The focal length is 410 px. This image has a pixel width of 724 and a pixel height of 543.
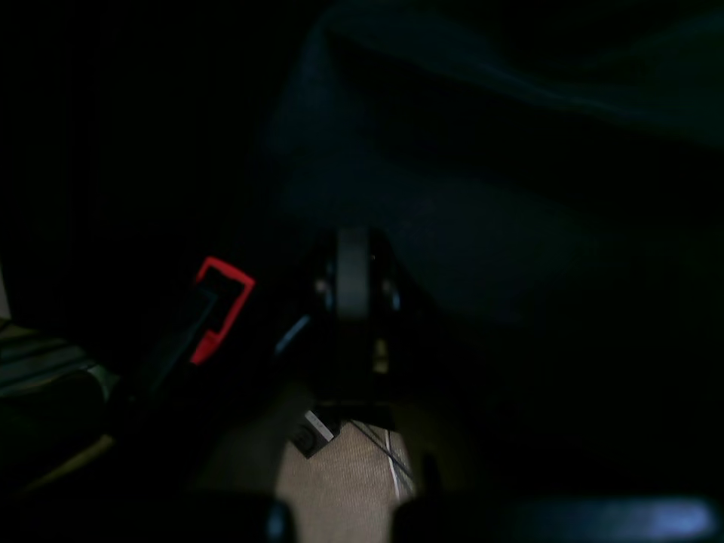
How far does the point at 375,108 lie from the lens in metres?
0.21

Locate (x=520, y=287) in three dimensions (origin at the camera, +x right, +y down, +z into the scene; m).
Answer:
(0.086, 0.009, 0.224)

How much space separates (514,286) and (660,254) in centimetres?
7.8

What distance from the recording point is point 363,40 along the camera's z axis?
0.21 metres

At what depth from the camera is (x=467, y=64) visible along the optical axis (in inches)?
8.36

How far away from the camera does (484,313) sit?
0.738 feet

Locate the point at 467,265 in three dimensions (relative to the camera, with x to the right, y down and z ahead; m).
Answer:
(0.057, -0.003, 0.225)

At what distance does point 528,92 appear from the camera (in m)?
0.21

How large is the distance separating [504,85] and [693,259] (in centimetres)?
13.5

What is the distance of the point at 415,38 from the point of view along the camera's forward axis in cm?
21.0

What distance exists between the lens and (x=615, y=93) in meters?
0.21

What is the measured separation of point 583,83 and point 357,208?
0.435 feet

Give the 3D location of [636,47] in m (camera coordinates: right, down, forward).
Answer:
(0.141, -0.115, 0.213)

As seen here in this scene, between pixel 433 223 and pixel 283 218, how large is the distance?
0.266 feet

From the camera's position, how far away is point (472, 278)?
225mm

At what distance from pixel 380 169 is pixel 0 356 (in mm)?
505

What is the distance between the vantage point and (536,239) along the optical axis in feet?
0.73

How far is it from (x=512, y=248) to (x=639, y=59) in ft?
0.38
